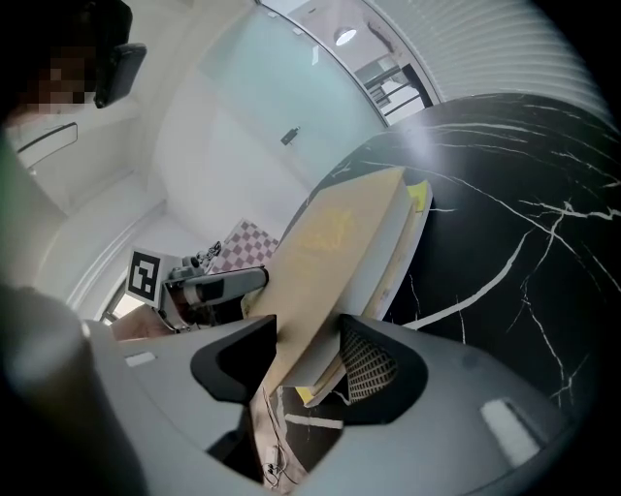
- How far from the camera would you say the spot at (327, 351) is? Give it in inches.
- roughly 3.5 inches
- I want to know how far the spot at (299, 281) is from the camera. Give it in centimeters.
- roughly 11.9 centimeters
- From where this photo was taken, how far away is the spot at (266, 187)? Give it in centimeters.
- roughly 159.2 centimeters
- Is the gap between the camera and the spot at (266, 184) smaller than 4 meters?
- yes
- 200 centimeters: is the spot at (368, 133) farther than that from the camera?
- no
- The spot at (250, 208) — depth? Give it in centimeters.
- roughly 180.2 centimeters
